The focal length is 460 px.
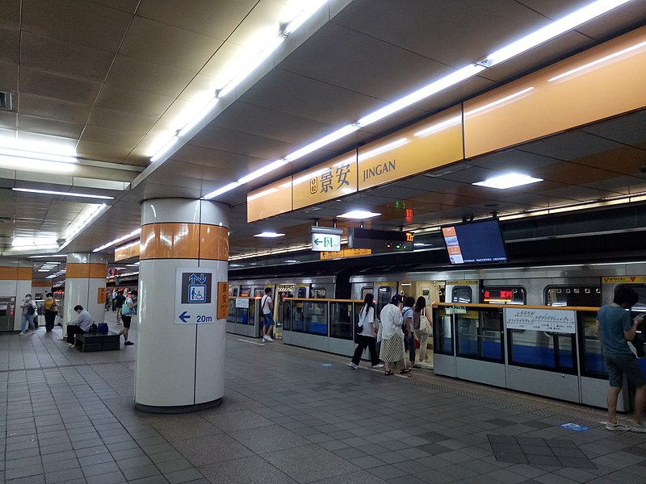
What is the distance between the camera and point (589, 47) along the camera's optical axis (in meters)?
3.21

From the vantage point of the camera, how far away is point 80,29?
3.33m

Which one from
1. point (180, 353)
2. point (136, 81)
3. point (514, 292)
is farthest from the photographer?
point (514, 292)

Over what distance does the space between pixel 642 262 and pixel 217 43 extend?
8.60 metres

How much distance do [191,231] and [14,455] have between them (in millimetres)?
3592

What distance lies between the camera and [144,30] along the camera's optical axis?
11.0 feet

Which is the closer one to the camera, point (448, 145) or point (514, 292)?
point (448, 145)

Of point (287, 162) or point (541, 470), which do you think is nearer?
point (541, 470)

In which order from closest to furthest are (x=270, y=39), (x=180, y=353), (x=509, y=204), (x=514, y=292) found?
(x=270, y=39) → (x=180, y=353) → (x=509, y=204) → (x=514, y=292)

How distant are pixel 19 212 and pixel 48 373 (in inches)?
140

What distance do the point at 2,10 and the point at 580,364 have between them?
323 inches

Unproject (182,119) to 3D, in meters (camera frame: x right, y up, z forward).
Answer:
(-1.57, 1.36, 5.14)

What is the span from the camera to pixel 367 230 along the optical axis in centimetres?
984

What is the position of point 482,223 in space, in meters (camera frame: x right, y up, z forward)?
(2.97, 0.34, 8.61)

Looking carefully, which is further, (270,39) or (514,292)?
(514,292)

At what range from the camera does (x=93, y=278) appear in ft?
55.3

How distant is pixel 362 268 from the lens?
689 inches

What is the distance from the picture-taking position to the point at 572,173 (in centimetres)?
596

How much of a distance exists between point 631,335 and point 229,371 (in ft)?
24.6

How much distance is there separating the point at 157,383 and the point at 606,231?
332 inches

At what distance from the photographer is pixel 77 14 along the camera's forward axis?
3139 millimetres

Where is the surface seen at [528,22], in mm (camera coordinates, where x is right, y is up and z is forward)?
(1275, 1360, 2867)

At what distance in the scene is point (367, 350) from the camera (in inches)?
470
